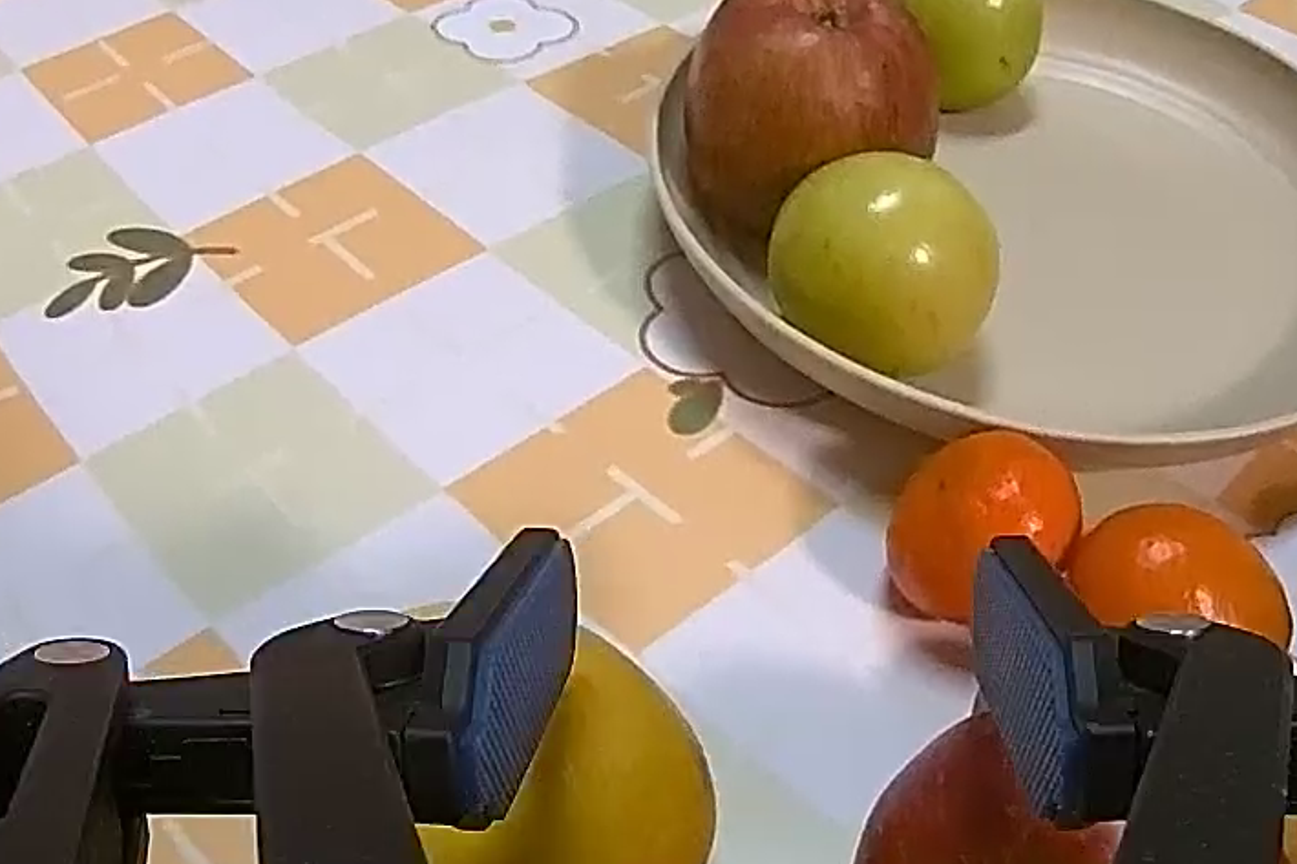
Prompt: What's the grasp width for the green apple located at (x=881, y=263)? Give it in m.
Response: 0.047 metres

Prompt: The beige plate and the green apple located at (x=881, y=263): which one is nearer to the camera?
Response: The green apple

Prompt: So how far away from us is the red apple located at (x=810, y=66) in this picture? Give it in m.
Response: 0.299 metres

